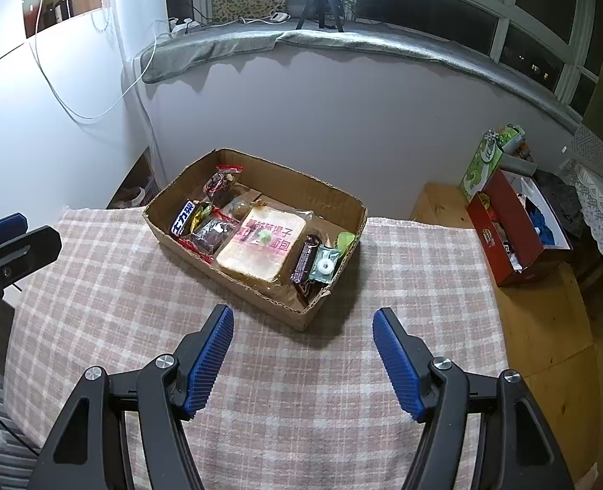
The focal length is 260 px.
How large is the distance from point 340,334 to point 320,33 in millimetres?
657

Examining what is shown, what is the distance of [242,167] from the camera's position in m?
0.388

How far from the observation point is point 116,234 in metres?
0.355

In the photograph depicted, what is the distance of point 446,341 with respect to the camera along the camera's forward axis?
0.272 metres

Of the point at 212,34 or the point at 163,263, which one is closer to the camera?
the point at 163,263

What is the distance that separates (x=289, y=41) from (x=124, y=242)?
1.855ft

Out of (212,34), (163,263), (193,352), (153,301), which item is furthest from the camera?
(212,34)

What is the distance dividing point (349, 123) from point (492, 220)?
20.12 inches

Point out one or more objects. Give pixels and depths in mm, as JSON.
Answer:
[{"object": "checked tablecloth", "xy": [130, 306], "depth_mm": 289}]

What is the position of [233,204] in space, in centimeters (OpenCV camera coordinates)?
(-9.9, -5.8, 36.8)

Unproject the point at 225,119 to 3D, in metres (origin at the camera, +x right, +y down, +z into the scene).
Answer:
(-0.223, -0.370, 0.680)

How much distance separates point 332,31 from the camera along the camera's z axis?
0.502m

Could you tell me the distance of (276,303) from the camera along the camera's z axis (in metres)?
0.237

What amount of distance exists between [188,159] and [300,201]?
61.4 cm

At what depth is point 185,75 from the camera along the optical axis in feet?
1.822

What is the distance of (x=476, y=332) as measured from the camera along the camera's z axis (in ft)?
0.906

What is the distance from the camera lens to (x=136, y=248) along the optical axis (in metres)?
0.341

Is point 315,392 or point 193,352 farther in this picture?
point 315,392
